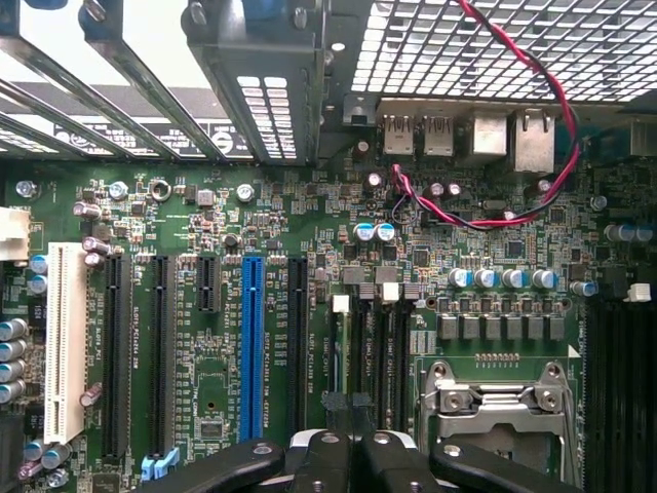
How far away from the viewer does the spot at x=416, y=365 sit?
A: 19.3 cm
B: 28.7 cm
A
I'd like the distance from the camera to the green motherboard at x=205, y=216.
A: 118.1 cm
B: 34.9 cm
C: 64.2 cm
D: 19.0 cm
D
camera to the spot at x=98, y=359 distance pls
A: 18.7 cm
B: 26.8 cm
A
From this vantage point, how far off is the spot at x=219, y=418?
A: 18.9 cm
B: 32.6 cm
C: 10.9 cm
A
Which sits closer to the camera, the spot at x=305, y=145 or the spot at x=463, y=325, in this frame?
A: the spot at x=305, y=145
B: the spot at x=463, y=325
A
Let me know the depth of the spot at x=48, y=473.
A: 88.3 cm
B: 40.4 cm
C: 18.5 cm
C
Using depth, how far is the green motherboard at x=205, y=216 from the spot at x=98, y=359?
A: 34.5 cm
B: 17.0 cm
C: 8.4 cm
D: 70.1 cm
C
